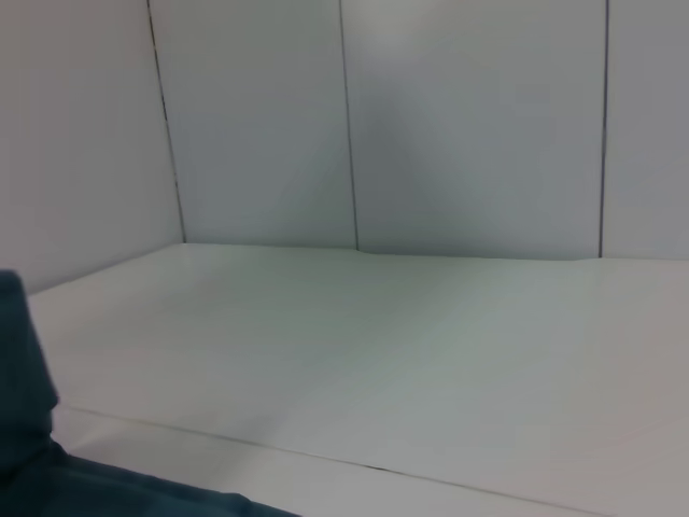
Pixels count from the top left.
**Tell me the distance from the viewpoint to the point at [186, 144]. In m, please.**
1.208 m

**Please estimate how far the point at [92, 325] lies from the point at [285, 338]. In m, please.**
0.287 m

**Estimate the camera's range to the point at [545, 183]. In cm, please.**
94.7 cm

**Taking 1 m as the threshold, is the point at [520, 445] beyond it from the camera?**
no

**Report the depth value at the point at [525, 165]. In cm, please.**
95.0 cm

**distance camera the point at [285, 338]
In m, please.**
0.751 m

